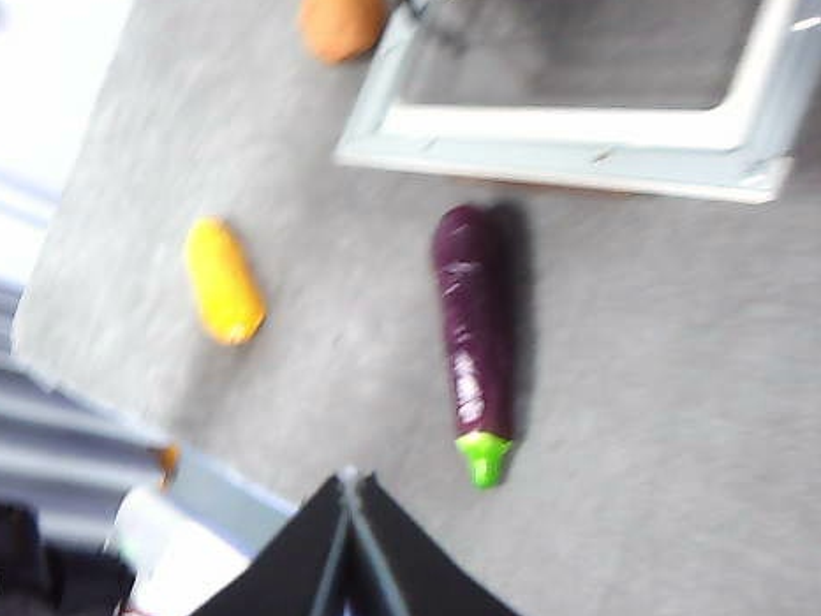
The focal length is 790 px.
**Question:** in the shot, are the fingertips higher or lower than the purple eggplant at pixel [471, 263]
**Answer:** lower

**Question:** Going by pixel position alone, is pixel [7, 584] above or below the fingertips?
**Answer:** below

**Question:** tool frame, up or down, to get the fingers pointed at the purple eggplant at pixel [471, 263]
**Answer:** down

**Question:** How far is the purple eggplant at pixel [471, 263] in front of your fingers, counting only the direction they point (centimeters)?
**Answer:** 33.0 centimetres

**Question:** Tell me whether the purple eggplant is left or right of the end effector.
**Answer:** right

